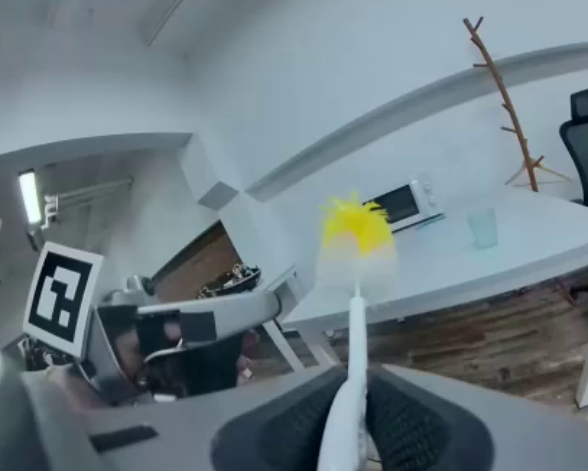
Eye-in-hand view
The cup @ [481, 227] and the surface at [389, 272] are 0.49 metres apart.
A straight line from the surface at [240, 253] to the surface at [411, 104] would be 1.85 metres long.
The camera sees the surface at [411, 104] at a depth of 1.18 metres.
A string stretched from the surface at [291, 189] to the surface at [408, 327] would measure 1.38 metres.
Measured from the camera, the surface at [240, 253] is 2.11 metres away.
